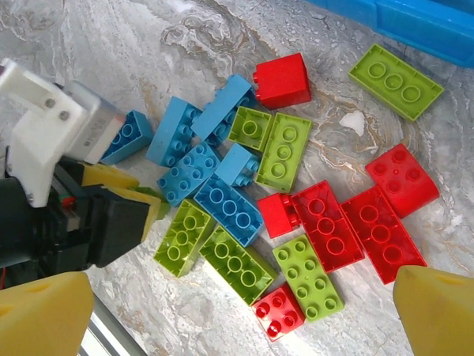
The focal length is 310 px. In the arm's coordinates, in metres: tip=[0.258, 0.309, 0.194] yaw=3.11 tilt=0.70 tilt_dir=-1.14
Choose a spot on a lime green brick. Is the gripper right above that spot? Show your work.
Lime green brick: pixel (242, 268)
Spot straight below the gripper: (313, 244)
Gap right in the picture ≈ -0.059 m
Gap up in the picture ≈ -0.020 m
Picture right, in the arm's axes = (cos(yaw), sin(yaw)) = (cos(3.11), sin(3.11)) = (-1.000, 0.032)
Picture up, in the arm's axes = (-sin(yaw), cos(yaw)) = (-0.032, -1.000)
Move = gap right × picture right + gap up × picture up = -0.059 × (-1.000, 0.032) + (-0.020) × (-0.032, -1.000) = (0.060, 0.018) m
New position = tip + move = (0.258, 0.309) + (0.060, 0.018) = (0.318, 0.327) m
Length of the move = √(0.060² + 0.018²) = 0.063 m
Lined up (within 0.02 m)? 0.063 ≥ 0.02, so no
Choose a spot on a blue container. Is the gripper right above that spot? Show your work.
Blue container: pixel (441, 17)
Spot straight below the gripper: (313, 244)
Gap right in the picture ≈ 0.094 m
Gap up in the picture ≈ 0.142 m
Picture right, in the arm's axes = (cos(yaw), sin(yaw)) = (cos(3.11), sin(3.11)) = (-1.000, 0.032)
Picture up, in the arm's axes = (-sin(yaw), cos(yaw)) = (-0.032, -1.000)
Move = gap right × picture right + gap up × picture up = 0.094 × (-1.000, 0.032) + 0.142 × (-0.032, -1.000) = (-0.099, -0.139) m
New position = tip + move = (0.258, 0.309) + (-0.099, -0.139) = (0.159, 0.170) m
Length of the move = √((-0.099)² + (-0.139)²) = 0.171 m
Lined up (within 0.02 m)? 0.171 ≥ 0.02, so no
